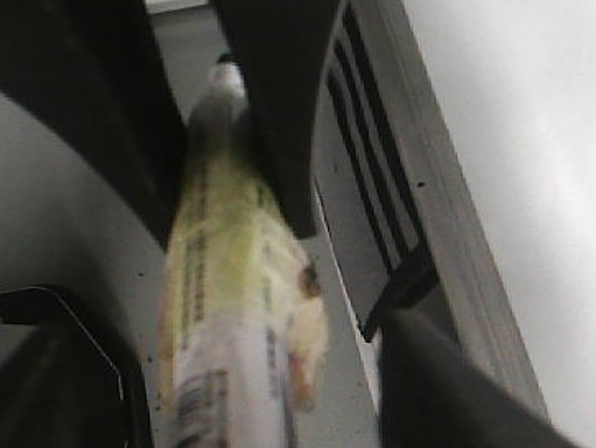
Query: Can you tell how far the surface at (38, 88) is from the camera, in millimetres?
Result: 101 mm
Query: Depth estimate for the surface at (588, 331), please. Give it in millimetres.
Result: 256 mm
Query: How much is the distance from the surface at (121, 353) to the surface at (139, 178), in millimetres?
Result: 979 mm
